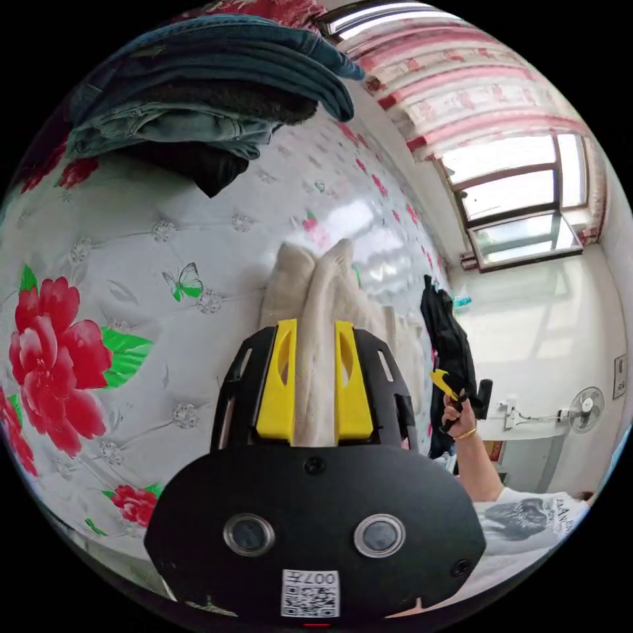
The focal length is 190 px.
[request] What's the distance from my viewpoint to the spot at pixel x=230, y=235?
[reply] About 23.2 centimeters.
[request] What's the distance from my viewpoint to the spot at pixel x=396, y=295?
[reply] About 60.1 centimeters.
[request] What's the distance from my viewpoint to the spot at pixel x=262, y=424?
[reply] About 6.2 centimeters.
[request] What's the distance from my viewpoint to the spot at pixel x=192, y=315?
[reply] About 18.7 centimeters.
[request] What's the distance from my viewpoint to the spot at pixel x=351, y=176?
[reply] About 54.9 centimeters.
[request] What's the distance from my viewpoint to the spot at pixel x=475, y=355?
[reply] About 159.9 centimeters.
